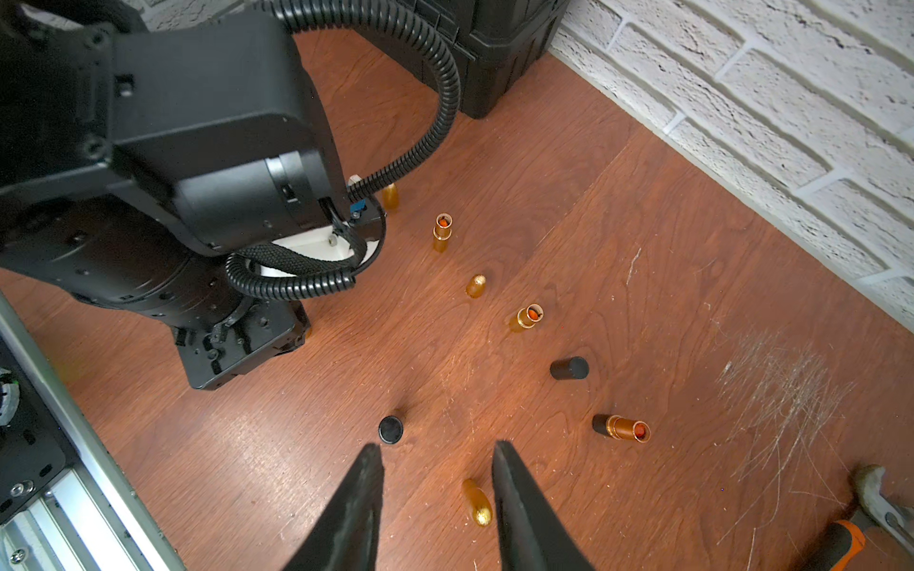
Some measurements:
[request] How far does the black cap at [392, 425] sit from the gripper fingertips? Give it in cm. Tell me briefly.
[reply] About 17.2 cm.
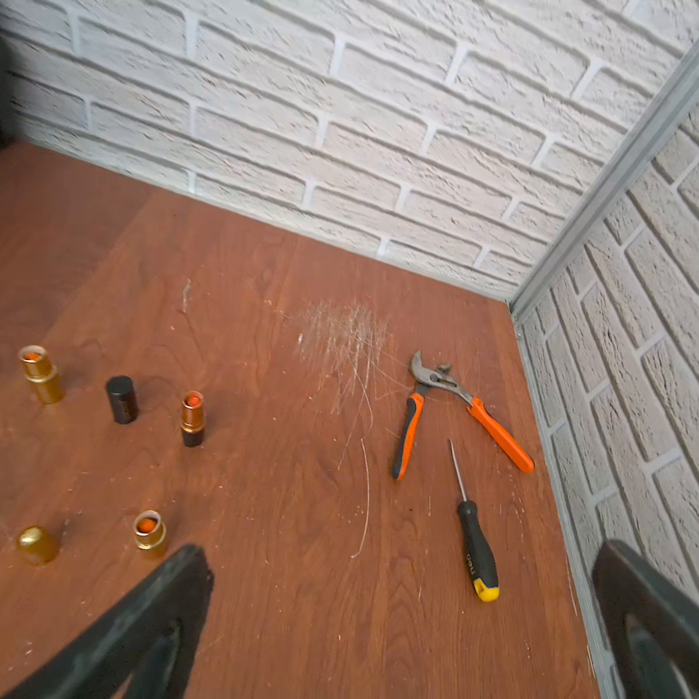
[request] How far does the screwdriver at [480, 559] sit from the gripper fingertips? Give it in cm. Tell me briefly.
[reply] About 34.4 cm.
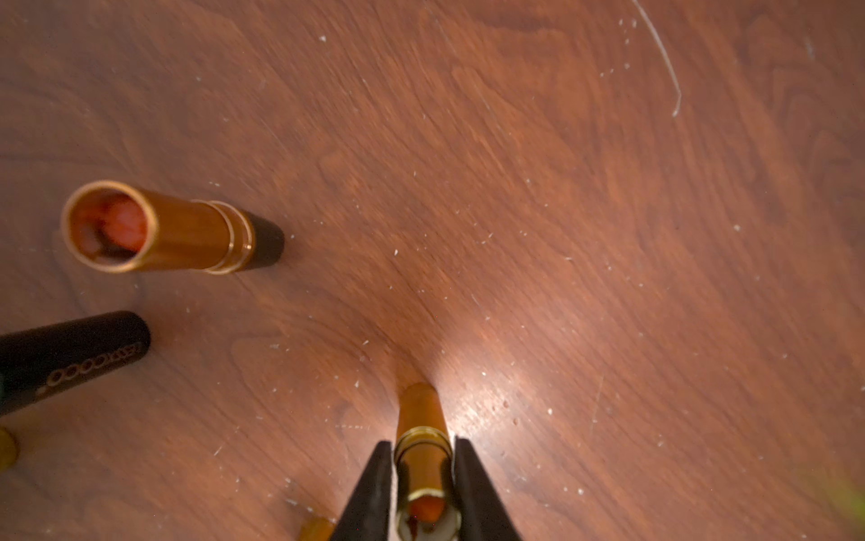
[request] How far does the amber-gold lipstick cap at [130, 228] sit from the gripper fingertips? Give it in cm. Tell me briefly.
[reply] About 9.4 cm.
